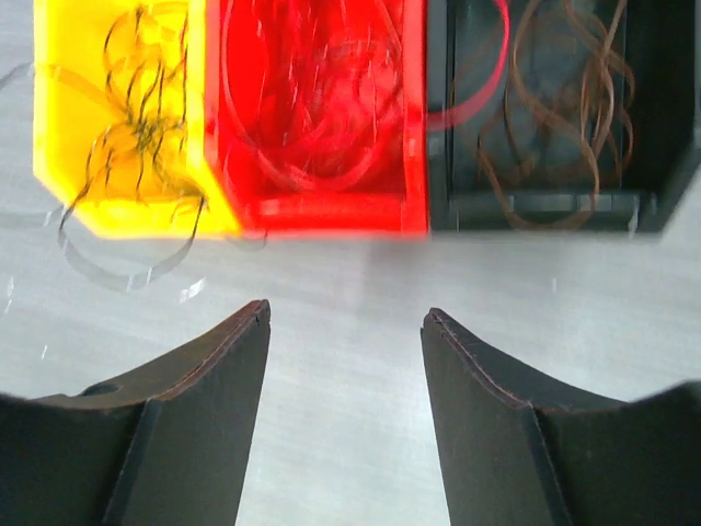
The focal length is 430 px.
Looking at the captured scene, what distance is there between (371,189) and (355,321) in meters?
0.093

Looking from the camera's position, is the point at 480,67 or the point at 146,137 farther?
the point at 146,137

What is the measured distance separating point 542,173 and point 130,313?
317 mm

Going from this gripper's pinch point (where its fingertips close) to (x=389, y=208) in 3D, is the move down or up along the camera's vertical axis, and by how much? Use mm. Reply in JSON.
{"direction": "up", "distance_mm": 48}

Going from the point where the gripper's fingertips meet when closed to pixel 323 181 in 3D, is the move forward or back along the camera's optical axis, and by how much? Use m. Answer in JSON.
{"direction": "forward", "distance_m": 0.116}

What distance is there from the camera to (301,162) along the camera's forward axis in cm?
27.6

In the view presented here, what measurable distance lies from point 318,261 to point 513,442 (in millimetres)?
239

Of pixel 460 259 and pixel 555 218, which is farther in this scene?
pixel 460 259

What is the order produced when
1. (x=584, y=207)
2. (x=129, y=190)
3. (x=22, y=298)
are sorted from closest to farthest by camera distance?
(x=584, y=207) → (x=129, y=190) → (x=22, y=298)

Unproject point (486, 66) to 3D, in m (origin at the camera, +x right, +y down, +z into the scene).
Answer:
(0.084, -0.122, 0.265)

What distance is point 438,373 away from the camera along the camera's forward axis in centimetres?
12.0

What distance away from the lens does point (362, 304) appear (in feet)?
0.958

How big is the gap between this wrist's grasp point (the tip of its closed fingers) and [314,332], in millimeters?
157

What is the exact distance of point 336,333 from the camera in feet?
0.975

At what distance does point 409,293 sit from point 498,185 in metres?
0.088

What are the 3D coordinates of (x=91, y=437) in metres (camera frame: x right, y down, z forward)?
(-0.030, 0.020, 0.050)

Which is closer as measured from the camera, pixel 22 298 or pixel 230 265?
pixel 230 265

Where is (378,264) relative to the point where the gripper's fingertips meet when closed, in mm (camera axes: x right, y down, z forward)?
(20, -17, 139)

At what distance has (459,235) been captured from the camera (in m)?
0.274

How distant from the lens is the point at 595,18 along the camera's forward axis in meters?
0.247

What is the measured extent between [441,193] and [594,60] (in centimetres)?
12.4

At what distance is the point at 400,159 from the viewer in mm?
261

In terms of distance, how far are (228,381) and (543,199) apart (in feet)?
0.617

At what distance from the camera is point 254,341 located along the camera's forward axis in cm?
12.8

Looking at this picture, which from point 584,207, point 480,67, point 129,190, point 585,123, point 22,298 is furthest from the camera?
point 22,298

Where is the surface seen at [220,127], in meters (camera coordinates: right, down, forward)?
(-0.073, -0.074, 0.236)

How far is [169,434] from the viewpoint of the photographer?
0.069 metres
